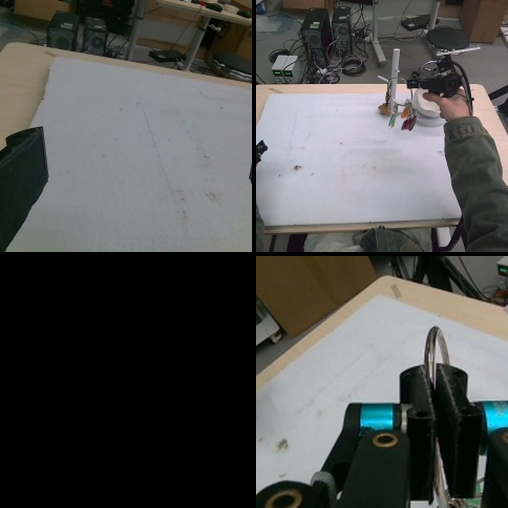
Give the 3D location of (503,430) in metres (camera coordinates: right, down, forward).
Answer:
(0.029, 0.012, 0.071)

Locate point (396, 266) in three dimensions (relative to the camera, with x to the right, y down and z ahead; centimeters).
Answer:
(6.0, -48.6, 126.5)

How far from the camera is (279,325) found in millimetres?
2003

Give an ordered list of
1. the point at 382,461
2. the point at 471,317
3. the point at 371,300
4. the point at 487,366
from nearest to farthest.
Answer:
the point at 382,461
the point at 487,366
the point at 471,317
the point at 371,300

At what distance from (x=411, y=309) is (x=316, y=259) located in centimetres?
145.8

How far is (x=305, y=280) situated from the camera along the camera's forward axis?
185.8cm

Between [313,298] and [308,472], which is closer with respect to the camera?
[308,472]

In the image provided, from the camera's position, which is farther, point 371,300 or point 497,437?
point 371,300

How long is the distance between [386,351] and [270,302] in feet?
4.964

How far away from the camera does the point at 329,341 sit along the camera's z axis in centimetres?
62.0

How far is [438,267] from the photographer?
1.432 metres

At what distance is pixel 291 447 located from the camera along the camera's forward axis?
1.524 ft

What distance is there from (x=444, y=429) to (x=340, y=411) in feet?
1.288

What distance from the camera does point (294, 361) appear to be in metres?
0.624

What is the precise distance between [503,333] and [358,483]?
45.8 cm

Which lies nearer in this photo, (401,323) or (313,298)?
(401,323)

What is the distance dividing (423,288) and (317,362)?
0.273 m

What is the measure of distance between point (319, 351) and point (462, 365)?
0.301 metres

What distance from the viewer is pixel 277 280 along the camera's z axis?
1.777m

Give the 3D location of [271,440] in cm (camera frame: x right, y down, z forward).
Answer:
(-17.4, 9.3, 49.3)

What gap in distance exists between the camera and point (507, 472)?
0.060m

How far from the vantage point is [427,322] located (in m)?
0.533

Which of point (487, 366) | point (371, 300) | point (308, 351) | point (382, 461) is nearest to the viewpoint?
point (382, 461)
